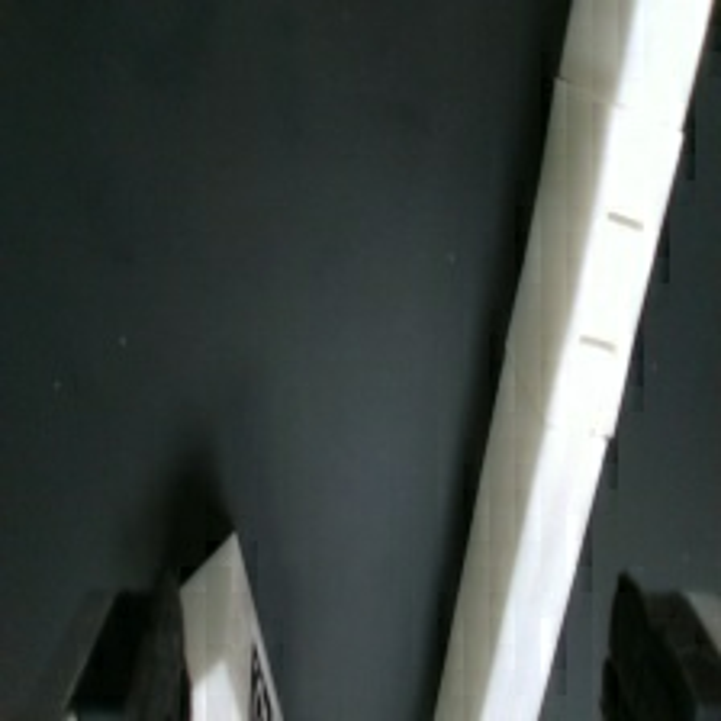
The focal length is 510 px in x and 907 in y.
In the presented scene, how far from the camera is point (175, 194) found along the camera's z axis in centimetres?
14.7

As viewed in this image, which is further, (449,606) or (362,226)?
(449,606)

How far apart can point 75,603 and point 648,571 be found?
8.48 inches

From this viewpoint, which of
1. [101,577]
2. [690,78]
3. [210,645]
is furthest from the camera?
[101,577]

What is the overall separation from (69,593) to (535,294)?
0.537 feet

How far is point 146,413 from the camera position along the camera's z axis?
0.530ft

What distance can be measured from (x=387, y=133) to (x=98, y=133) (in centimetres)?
8.1

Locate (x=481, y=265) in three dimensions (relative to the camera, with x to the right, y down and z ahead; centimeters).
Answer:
(3.8, -1.6, 16.6)

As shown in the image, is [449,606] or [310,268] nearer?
[310,268]

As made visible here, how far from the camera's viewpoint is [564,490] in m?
0.157

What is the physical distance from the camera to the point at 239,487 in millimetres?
172

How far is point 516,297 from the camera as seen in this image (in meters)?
0.170

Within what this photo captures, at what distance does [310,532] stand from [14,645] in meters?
0.103

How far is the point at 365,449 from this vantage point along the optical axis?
0.576ft

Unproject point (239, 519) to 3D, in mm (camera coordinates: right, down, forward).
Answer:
(-43, 32, 175)

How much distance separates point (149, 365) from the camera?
158 millimetres

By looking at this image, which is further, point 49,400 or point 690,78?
point 49,400

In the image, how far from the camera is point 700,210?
17.2 centimetres

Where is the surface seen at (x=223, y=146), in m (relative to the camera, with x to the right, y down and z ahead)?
(-0.041, -0.034, 0.146)

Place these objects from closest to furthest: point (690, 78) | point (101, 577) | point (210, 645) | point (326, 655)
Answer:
point (690, 78)
point (210, 645)
point (101, 577)
point (326, 655)

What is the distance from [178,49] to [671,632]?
134 millimetres

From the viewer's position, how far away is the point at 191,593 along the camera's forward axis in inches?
6.52

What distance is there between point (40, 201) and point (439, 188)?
0.115 metres
